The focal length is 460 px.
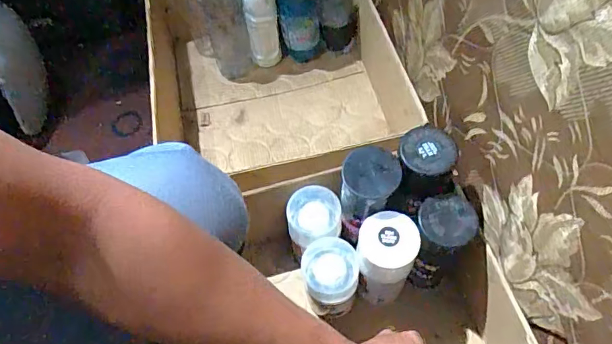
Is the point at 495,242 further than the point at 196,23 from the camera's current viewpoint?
No

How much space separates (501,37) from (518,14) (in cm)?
3.2

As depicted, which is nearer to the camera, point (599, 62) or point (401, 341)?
point (599, 62)

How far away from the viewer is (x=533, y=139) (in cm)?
42.8

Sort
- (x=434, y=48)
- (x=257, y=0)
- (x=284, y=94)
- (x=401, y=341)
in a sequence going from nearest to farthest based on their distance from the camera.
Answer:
(x=401, y=341) < (x=434, y=48) < (x=257, y=0) < (x=284, y=94)

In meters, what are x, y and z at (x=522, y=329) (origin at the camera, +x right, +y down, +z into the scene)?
(0.223, 0.162, 0.468)

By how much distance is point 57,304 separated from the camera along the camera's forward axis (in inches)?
12.90

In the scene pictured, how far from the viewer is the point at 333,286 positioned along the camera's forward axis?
19.73 inches

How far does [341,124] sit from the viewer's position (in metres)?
0.74

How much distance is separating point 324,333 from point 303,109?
0.47 m

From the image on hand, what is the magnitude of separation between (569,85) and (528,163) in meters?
0.09

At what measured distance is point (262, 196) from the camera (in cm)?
58.2

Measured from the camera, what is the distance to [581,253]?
1.298 feet

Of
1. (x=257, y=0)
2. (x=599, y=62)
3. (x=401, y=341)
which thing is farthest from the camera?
(x=257, y=0)

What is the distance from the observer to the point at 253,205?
590 millimetres

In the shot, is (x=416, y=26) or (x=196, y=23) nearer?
(x=416, y=26)

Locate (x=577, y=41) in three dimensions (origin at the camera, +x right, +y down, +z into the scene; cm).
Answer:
(22.0, -10.6, 36.9)

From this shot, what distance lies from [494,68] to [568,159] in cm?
13.1

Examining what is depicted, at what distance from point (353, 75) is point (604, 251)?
0.52 m

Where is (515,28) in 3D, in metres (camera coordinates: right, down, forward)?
(0.200, -0.137, 0.436)

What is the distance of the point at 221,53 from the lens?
817 mm

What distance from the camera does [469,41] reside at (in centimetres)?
50.4

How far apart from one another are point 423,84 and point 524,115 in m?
0.20
